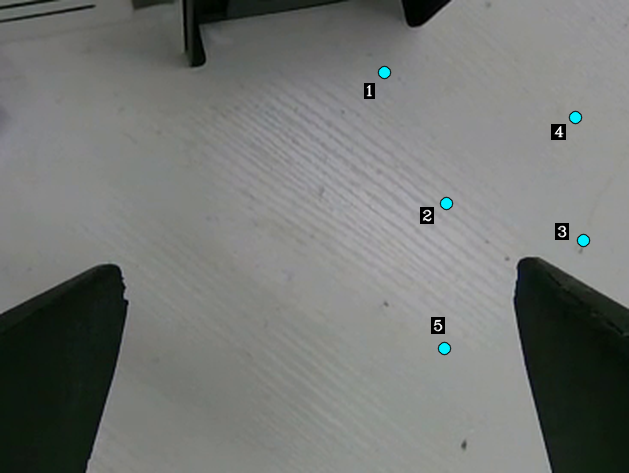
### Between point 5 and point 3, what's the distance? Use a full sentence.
The vector from point 5 to point 3 has a length of 8.6 centimeters.

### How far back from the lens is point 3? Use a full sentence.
The distance from the camera to point 3 comes out to 31.8 centimeters.

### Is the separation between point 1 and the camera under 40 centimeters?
Yep

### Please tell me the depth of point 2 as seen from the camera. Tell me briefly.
The z-distance from the camera to point 2 is 30.5 centimeters.

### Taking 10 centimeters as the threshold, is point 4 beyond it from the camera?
Yep

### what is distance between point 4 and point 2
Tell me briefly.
The Euclidean distance from point 4 to point 2 measures 7.9 centimeters.

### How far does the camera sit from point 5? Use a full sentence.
Relative to the camera, point 5 sits at a depth of 30.5 centimeters.

